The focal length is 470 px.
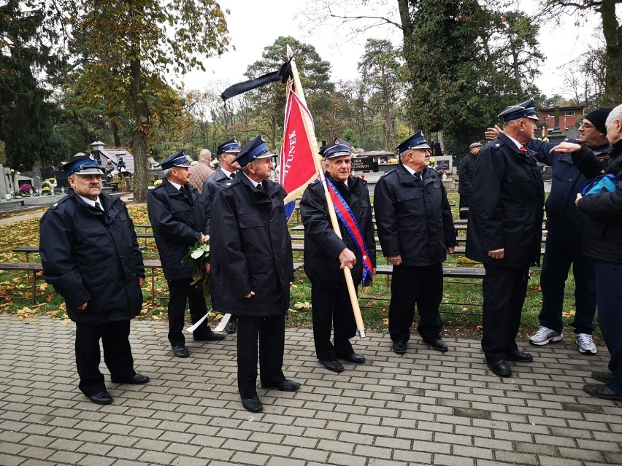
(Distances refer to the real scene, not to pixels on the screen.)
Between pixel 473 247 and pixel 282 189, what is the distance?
1890 millimetres

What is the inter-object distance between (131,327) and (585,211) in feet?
17.7

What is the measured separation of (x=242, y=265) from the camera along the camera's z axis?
375cm

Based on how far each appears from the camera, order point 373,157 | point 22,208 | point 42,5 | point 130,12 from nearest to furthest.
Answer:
point 42,5, point 130,12, point 22,208, point 373,157

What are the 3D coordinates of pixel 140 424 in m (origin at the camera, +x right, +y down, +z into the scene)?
(-1.36, 1.53, 3.77)

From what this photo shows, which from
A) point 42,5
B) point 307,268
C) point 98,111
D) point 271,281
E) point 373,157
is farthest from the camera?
point 98,111

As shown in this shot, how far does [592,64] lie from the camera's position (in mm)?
38531

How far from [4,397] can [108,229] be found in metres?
1.89

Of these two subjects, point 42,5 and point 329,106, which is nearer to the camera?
point 42,5

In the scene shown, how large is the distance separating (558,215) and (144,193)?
19.8 meters

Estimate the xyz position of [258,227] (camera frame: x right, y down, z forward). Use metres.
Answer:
(-0.44, -0.04, 3.89)

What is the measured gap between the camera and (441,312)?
5875 mm

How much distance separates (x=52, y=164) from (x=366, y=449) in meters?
45.5

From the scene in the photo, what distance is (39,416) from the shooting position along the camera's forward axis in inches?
157

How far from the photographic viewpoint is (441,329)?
524 centimetres

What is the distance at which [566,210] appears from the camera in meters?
4.68

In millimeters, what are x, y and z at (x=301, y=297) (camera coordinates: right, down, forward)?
(-134, 945, 6945)

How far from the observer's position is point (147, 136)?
1986 centimetres

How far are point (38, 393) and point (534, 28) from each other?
1707 centimetres

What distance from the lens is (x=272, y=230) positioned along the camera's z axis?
13.0 ft

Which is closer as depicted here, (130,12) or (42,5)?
(42,5)

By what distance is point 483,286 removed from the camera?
457 centimetres
